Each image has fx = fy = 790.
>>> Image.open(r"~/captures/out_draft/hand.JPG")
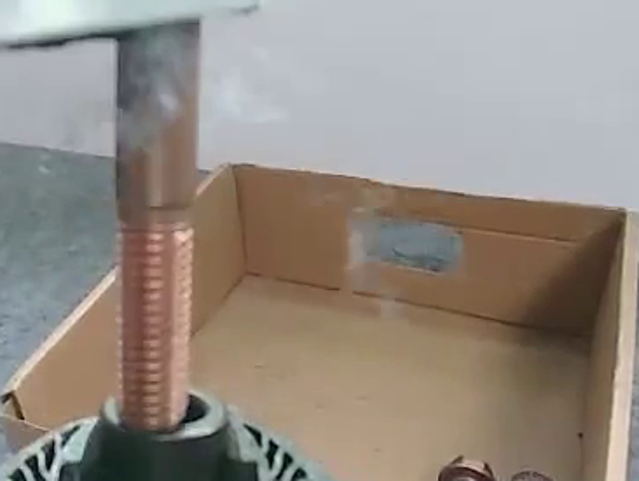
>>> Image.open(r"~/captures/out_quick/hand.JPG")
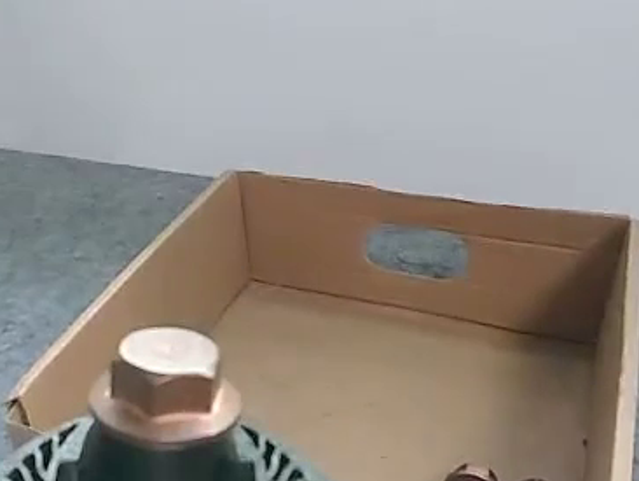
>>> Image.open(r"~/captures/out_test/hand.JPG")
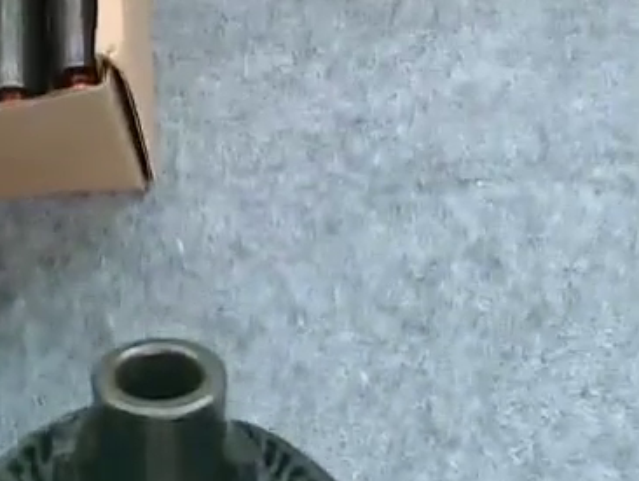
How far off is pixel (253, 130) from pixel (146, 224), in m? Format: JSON {"answer_m": 0.043}
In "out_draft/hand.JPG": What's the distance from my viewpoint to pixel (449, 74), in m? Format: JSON {"answer_m": 0.445}
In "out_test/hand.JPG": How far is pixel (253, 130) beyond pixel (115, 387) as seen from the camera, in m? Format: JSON {"answer_m": 0.129}
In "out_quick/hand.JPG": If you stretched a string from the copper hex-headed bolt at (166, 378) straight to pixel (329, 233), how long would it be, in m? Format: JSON {"answer_m": 0.283}
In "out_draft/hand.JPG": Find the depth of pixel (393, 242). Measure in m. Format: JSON {"answer_m": 0.433}
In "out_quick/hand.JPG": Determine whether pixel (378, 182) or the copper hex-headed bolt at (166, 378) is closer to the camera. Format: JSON {"answer": "copper hex-headed bolt at (166, 378)"}
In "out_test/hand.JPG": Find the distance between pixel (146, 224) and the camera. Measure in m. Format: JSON {"answer_m": 0.226}
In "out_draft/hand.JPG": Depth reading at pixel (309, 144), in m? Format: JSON {"answer_m": 0.491}
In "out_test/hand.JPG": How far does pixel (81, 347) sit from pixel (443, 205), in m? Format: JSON {"answer_m": 0.110}
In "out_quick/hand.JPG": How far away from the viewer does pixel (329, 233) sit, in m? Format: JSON {"answer_m": 0.385}
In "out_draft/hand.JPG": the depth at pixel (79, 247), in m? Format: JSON {"answer_m": 0.489}
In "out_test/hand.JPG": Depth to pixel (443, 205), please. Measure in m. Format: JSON {"answer_m": 0.230}
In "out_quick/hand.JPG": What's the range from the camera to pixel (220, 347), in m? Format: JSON {"answer_m": 0.370}
